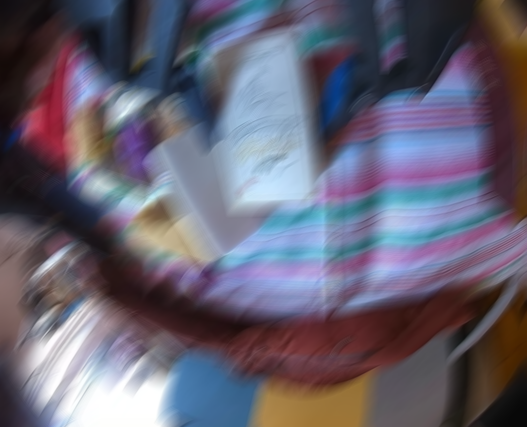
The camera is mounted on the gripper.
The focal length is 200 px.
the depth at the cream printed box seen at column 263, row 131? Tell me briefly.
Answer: I'd say 99 mm.
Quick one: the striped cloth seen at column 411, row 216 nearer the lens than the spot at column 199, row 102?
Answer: no
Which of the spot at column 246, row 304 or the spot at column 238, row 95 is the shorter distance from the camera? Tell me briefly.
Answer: I'd say the spot at column 238, row 95.
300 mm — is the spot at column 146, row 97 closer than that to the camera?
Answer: yes
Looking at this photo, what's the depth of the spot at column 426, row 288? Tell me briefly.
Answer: The camera is 170 mm from the spot at column 426, row 288.
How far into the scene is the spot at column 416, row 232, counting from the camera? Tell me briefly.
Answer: 150 mm or so.
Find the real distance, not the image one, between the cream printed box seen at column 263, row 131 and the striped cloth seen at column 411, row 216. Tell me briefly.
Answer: Approximately 147 mm.
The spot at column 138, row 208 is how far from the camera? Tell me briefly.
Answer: About 227 mm.
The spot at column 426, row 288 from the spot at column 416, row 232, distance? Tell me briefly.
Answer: approx 95 mm
